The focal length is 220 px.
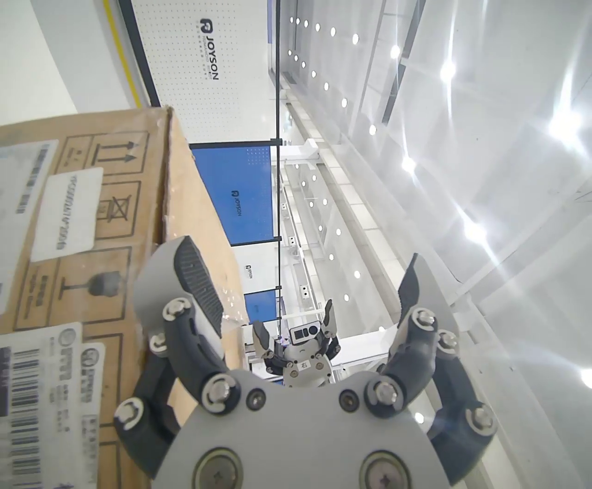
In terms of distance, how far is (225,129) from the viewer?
2.10m

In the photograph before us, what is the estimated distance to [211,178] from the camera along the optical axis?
2.45 m

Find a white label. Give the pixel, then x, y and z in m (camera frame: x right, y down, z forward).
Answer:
(67,210), at (-0.116, -0.017, 0.102)

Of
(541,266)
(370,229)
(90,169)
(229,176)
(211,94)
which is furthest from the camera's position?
(370,229)

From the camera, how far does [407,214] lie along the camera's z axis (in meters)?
5.75

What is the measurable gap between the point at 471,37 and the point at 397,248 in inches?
174.33

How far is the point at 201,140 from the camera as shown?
213.7 centimetres

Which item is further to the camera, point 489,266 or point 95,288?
point 489,266

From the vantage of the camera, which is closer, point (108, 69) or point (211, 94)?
point (108, 69)

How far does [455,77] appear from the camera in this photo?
3.68 meters

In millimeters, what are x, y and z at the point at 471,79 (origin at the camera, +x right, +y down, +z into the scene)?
(2852, -2789, 3456)

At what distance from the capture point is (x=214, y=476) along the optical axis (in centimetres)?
4.4

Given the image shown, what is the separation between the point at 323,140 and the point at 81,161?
8510mm

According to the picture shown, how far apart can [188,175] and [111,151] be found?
0.158ft

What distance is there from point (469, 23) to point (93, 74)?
501.2cm

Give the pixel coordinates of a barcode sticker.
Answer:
[41, 370]

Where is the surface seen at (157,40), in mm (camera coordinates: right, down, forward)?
(-1079, -1522, 1519)

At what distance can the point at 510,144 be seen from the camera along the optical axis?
10.826 ft

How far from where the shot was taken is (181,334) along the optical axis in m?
0.07
